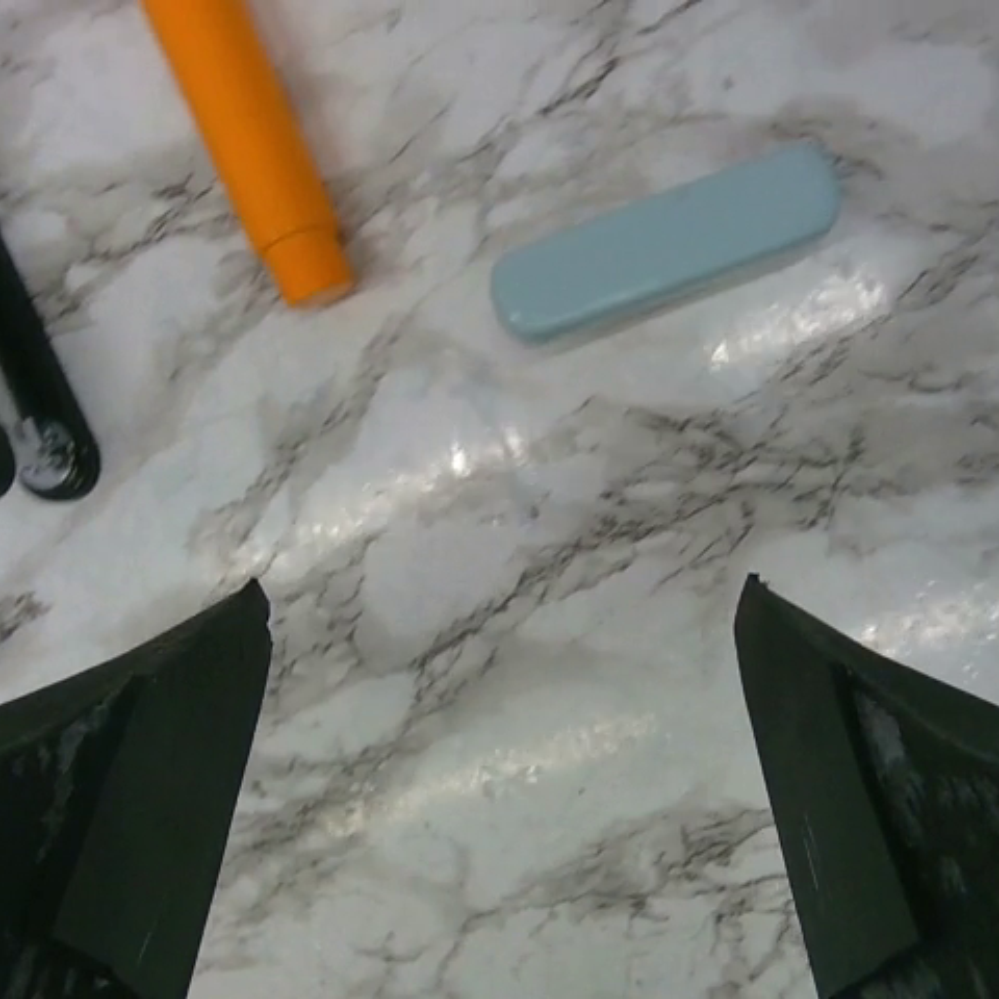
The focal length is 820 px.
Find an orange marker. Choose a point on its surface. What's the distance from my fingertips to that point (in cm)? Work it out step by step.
Where the fingertips would meet: at (500, 612), depth: about 14.9 cm
Orange marker: at (207, 36), depth: about 26.4 cm
Ahead = object depth - fingertip depth = 26.4 - 14.9 = 11.5 cm
Right of the fingertips: about -10.1 cm
Down from the fingertips: about -17.2 cm
Straight-line distance = sqrt(ahead^2 + right^2 + down^2) = sqrt(11.5^2 + (-10.1)^2 + (-17.2)^2) = 23.0 cm
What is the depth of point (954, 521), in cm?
27.1
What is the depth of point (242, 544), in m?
0.321
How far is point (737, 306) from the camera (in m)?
0.276
